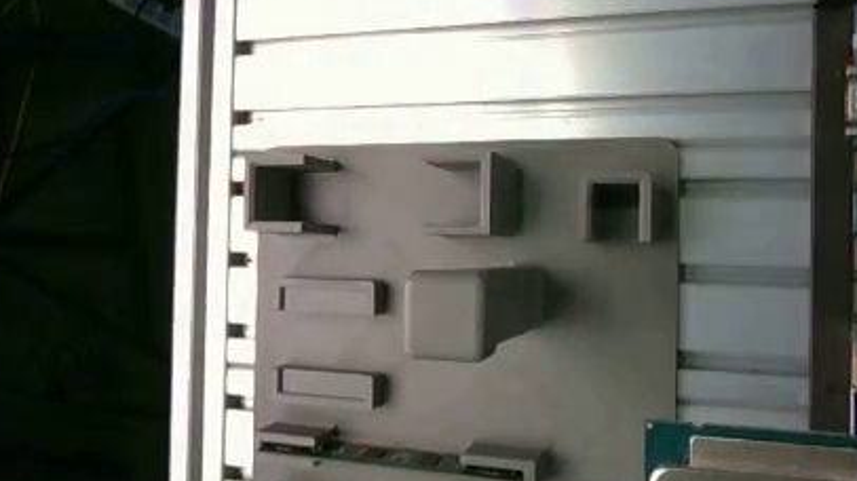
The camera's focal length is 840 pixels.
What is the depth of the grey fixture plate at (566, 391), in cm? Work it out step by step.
Actual size ≈ 19.1 cm
Edge pixels: (256, 354), (676, 349)
Size in pixels = √((676 − 256)² + (354 − 349)²) = 420 px
Depth = focal length × actual size / size in pixels = 840 × 19.1 / 420 = 38.2 cm
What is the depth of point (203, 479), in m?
0.410
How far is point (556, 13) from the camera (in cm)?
37.1
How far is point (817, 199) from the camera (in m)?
0.312
